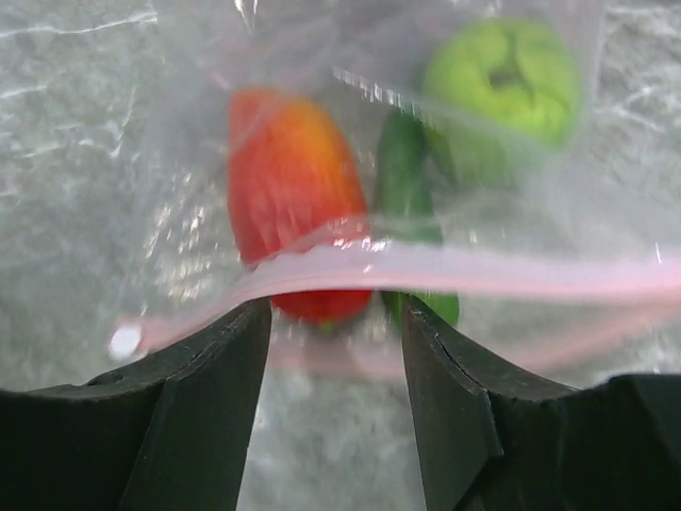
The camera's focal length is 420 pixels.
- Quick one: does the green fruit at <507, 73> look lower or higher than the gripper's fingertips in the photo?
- Higher
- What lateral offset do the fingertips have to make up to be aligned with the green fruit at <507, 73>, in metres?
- Right: 0.072 m
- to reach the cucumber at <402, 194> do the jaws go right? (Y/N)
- Y
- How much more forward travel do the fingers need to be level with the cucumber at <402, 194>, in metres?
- About 0.065 m
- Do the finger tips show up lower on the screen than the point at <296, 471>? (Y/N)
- N
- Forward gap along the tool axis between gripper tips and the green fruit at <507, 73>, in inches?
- About 3.6 in
